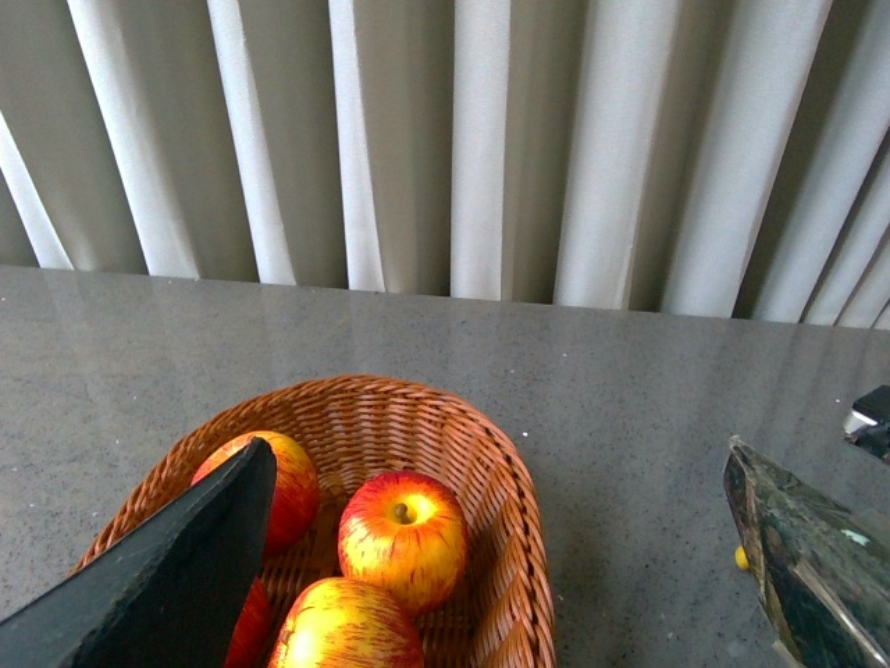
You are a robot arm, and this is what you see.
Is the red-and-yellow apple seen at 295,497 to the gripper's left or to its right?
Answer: left
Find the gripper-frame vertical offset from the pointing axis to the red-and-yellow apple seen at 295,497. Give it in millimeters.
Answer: down by 170 millimeters
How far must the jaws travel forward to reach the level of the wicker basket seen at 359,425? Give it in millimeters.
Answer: 252 millimeters
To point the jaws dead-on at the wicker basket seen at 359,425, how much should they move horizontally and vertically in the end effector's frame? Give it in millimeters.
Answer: left by 72 millimeters; down by 193 millimeters
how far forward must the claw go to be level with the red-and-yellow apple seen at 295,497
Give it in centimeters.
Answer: 15.6 centimeters
